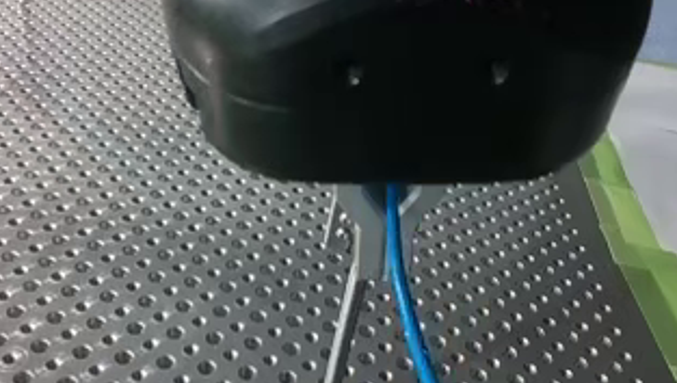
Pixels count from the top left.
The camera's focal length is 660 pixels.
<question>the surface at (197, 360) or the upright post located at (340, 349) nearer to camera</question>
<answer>The upright post located at (340, 349)</answer>
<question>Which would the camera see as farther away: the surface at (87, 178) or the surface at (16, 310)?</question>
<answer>The surface at (87, 178)</answer>
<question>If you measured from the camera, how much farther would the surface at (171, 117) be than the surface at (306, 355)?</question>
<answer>0.186m</answer>
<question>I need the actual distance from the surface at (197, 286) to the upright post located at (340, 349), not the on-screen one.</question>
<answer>0.120m</answer>
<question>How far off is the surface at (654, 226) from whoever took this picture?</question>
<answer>0.503m</answer>
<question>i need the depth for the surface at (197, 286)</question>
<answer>0.366m</answer>
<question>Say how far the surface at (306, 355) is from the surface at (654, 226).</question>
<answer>0.313m</answer>
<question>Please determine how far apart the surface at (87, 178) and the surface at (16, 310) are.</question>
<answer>0.123m</answer>
